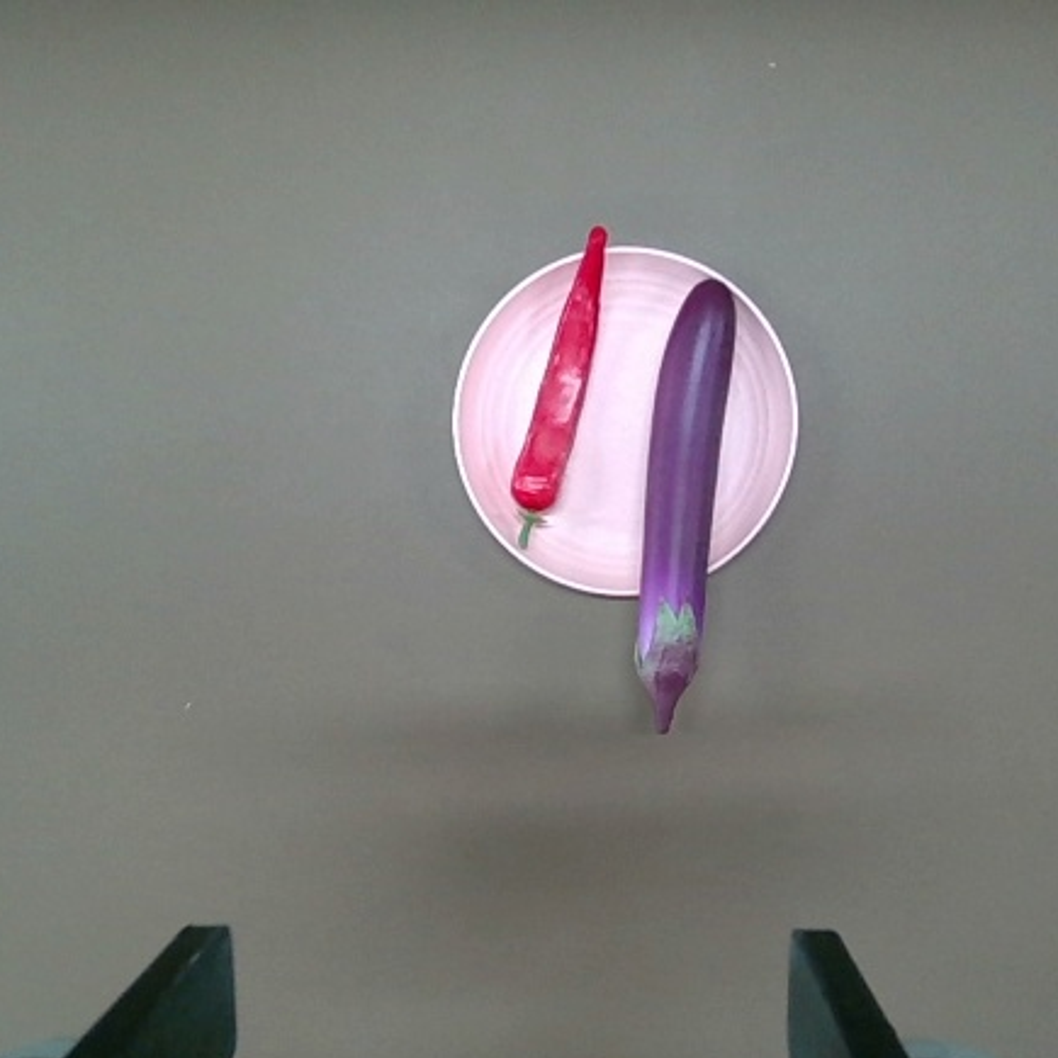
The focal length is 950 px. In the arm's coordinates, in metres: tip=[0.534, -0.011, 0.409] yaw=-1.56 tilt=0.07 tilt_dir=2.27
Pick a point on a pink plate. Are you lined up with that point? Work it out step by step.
Pink plate: at (618, 475)
Spot straight below the gripper: (593, 607)
Offset right in the image ≈ 0.016 m
Offset up in the image ≈ 0.080 m
Image right, in the arm's axes = (cos(yaw), sin(yaw)) = (cos(-1.56), sin(-1.56)) = (0.011, -1.000)
Image up, in the arm's axes = (-sin(yaw), cos(yaw)) = (1.000, 0.011)
Move = offset right × image right + offset up × image up = 0.016 × (0.011, -1.000) + 0.080 × (1.000, 0.011) = (0.080, -0.015) m
New position = tip + move = (0.534, -0.011) + (0.080, -0.015) = (0.614, -0.026) m
Distance to move = √(0.080² + (-0.015)²) = 0.081 m
Lined up (within 0.02 m)? 0.081 ≥ 0.02, so no
